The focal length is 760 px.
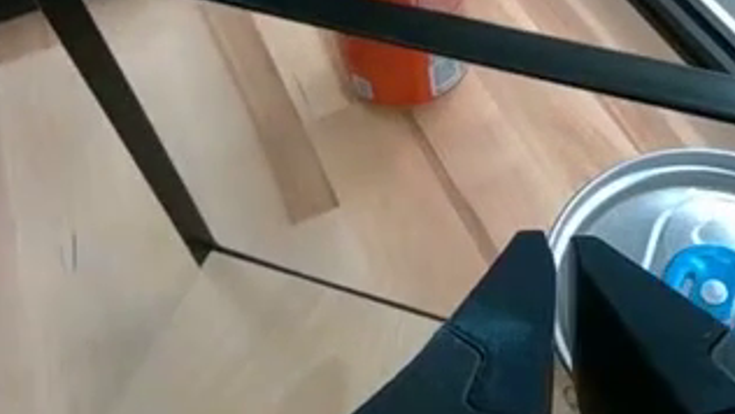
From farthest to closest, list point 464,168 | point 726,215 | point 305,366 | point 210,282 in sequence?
point 464,168, point 210,282, point 305,366, point 726,215

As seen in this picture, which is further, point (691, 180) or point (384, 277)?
point (384, 277)

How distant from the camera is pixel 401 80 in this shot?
34.8 cm

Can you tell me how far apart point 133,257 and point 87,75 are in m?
0.15

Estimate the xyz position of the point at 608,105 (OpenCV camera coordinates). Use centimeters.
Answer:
(11.6, -4.8, 35.2)

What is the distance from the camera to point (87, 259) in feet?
1.15

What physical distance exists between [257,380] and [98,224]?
0.14 metres

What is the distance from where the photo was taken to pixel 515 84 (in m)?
0.37

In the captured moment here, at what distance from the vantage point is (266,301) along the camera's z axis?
0.27 meters

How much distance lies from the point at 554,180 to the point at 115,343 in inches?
7.57

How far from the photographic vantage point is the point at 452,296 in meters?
0.31

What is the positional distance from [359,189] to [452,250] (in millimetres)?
53

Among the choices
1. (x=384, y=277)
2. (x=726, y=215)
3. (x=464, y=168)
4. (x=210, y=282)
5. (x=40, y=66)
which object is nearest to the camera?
(x=726, y=215)

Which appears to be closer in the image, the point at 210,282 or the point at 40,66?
the point at 210,282

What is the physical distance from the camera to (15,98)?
414mm

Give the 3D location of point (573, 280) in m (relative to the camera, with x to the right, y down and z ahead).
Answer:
(0.026, 0.009, 0.095)

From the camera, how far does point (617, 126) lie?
344 millimetres

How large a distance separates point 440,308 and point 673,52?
180mm

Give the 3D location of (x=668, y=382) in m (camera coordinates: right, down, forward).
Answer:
(0.026, 0.015, 0.063)

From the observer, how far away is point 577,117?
351mm

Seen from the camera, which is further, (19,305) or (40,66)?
(40,66)

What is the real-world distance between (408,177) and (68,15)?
179 mm

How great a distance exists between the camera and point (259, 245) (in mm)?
341
